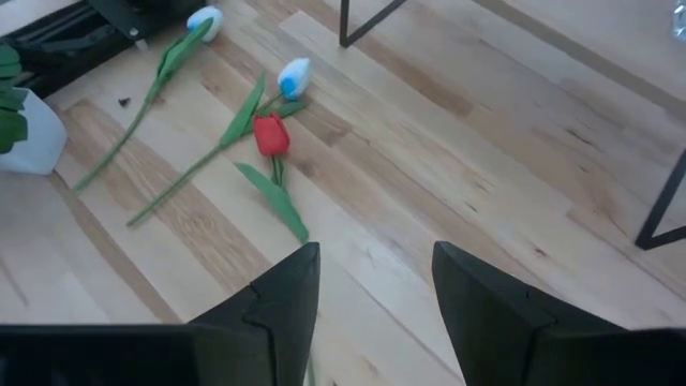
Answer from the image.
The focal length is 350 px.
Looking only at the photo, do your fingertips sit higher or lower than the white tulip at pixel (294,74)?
The fingertips are lower in the photo.
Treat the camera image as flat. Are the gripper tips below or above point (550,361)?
In the camera image, the gripper tips are above point (550,361).
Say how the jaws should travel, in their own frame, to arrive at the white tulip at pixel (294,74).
Estimate: 6.9 centimeters to the left, 4.5 centimeters up and 31.8 centimeters forward.
